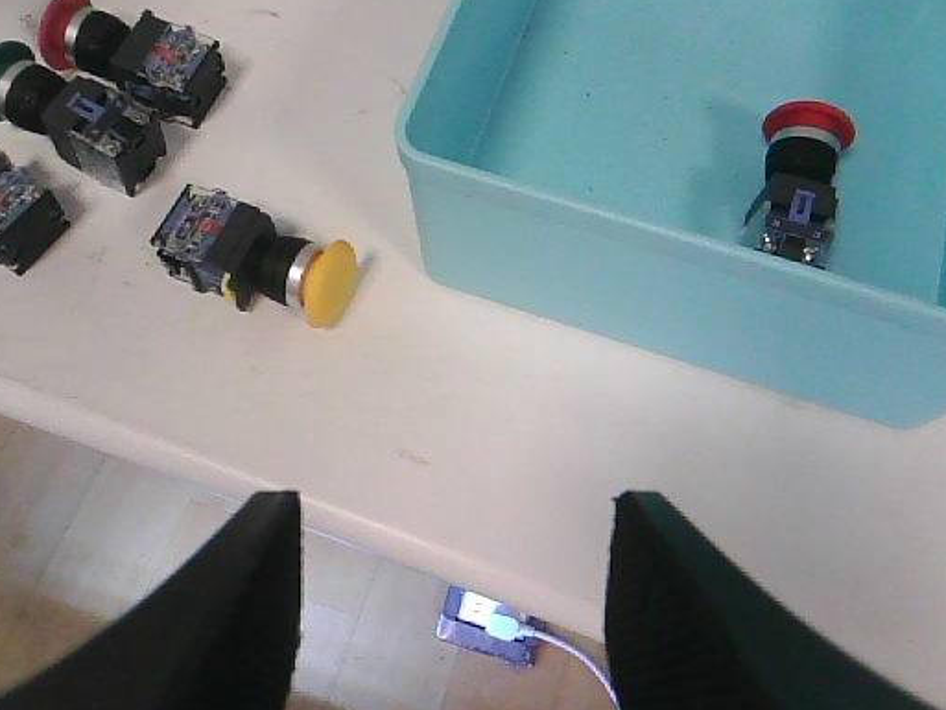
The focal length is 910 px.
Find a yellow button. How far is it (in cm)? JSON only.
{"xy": [332, 277], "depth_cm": 37.3}
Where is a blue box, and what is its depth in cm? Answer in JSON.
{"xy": [614, 56], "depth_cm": 45.4}
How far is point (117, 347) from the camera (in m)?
0.38
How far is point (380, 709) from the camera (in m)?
1.01
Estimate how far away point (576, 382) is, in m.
0.39
